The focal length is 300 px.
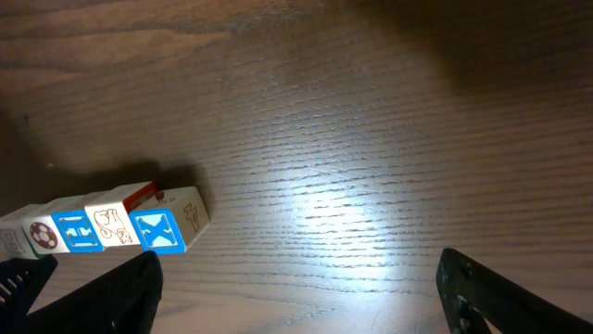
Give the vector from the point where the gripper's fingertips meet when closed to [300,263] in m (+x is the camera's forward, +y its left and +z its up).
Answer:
(0.101, -0.005, -0.028)

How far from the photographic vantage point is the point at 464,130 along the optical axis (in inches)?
5.70

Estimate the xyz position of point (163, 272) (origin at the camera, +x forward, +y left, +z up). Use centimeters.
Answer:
(8.2, 3.6, -2.9)

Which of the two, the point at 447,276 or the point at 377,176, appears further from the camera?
the point at 377,176

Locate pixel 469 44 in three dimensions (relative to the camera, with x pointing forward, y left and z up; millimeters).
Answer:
(132, -78, 54)

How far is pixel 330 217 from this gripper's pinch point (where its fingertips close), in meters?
0.087

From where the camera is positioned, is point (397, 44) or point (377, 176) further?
point (377, 176)

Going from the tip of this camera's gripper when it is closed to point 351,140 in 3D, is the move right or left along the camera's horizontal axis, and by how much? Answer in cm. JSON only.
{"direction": "right", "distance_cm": 3.1}

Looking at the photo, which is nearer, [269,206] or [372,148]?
[372,148]

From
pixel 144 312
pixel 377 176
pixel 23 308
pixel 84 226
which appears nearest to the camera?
pixel 144 312

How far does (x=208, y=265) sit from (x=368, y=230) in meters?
0.116

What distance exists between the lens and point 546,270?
0.528 ft

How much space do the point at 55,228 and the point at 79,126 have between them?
0.221 ft

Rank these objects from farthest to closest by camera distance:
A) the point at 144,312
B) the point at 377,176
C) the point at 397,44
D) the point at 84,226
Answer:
the point at 84,226 > the point at 377,176 > the point at 397,44 > the point at 144,312

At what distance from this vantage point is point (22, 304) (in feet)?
0.695

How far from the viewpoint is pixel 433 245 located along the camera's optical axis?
0.170m

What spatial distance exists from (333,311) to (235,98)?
15.3 centimetres

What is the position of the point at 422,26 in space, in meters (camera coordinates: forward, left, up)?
(0.134, -0.057, 0.062)

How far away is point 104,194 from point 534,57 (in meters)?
0.254

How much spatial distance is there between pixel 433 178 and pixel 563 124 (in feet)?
0.196

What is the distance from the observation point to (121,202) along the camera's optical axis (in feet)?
0.563

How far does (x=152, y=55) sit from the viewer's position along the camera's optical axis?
0.547 ft

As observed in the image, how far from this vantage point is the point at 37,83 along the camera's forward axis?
0.626 feet

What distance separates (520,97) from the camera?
135 millimetres

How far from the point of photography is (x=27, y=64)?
7.39 inches

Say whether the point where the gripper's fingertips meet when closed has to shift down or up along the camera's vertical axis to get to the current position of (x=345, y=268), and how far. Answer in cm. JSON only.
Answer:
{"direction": "down", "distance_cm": 3.0}
